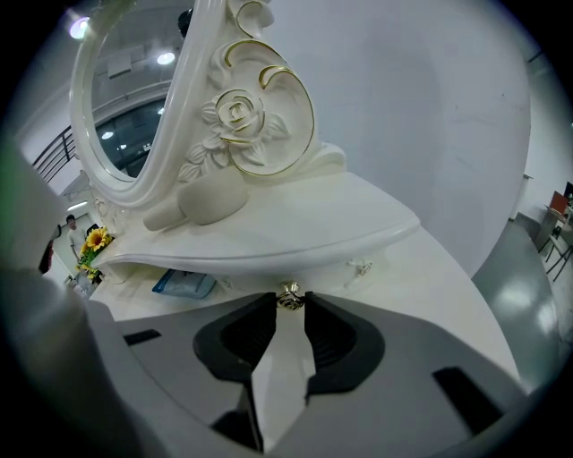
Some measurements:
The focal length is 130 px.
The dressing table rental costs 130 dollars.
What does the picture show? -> A gripper with black fingers reaches toward a decorative knob on an ornate white dressing table.
Hey, which is nearer the camera, the blue packet at 183,283 or the raised shelf at 296,223? -> the raised shelf
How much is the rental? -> 130 dollars
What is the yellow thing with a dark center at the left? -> A sunflower, with green leaves
what depth is point 332,279 at
Give it in millimetres. -> 110 mm
I'd like the distance from the camera to the small metal drawer knob at 289,295. Give it in millimetres. -> 102 mm
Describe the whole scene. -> A gripper with black fingers is at a small ornate knob on a white dressing table with a mirror and carved rose decoration trimmed in gold. A pale, rounded object with a handle-like end rests on the raised shelf, and a blue packet lies below it. Sunflowers and a person are visible in the background on the left.
